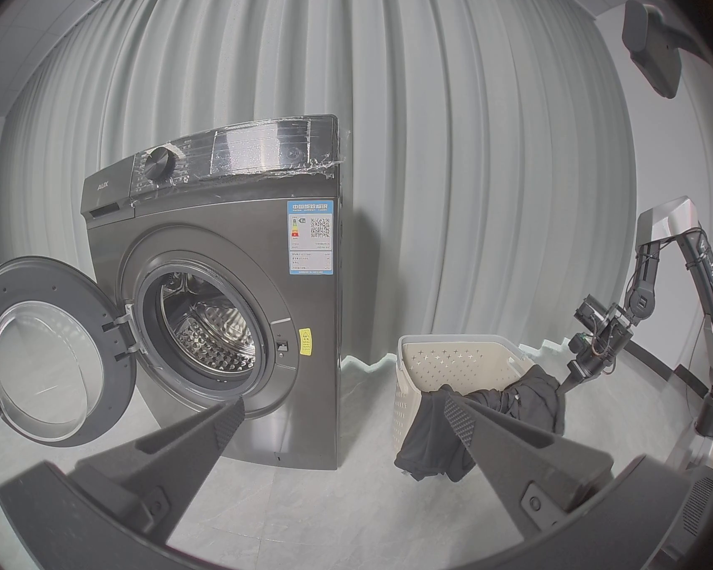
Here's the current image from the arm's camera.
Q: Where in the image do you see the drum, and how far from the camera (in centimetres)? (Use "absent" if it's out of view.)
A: <206, 330>, 62.0 cm
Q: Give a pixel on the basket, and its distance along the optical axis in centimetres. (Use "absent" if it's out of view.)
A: <453, 366>, 67.9 cm
